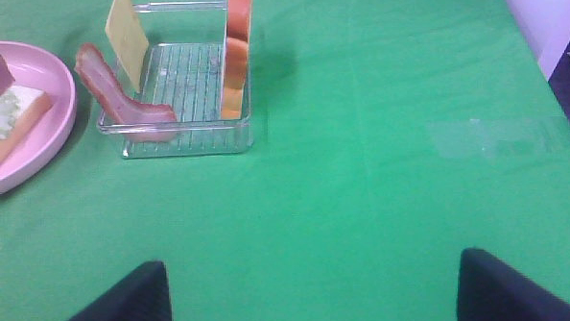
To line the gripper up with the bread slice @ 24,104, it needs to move 0.263 meters to the left.
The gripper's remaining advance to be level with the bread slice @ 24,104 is 0.358 meters.
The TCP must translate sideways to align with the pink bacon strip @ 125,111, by 0.161 meters to the left.
